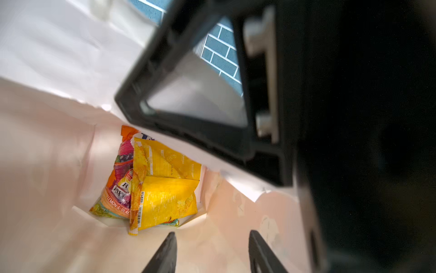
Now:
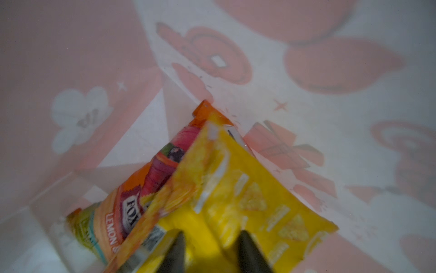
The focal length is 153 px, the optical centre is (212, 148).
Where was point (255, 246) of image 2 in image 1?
on the gripper
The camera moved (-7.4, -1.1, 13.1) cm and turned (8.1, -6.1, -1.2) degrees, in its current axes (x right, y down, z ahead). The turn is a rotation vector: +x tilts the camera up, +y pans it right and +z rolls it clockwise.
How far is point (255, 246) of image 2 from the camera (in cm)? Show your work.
In image 1: it moves with the camera, so can't triangulate
Depth by eye: about 7.8 cm
